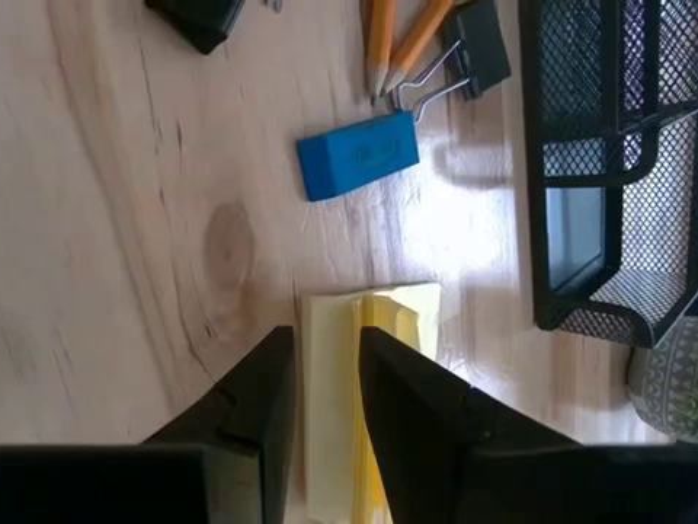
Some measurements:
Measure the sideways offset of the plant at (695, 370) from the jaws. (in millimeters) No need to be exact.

That's 265 millimeters to the right.

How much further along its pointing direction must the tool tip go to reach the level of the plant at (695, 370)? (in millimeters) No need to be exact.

178 millimeters along the approach axis.

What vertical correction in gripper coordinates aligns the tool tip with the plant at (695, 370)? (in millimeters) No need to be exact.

The gripper should go 124 millimeters down.

